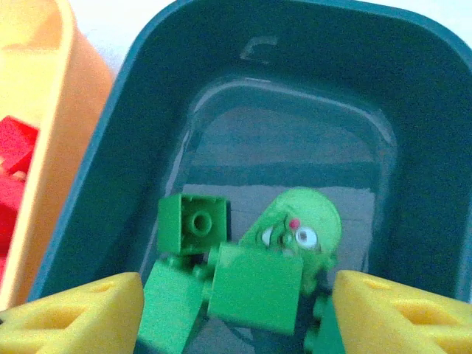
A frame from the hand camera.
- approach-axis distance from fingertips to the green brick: 29 millimeters.
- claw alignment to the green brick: Right: 9 millimeters; down: 31 millimeters.
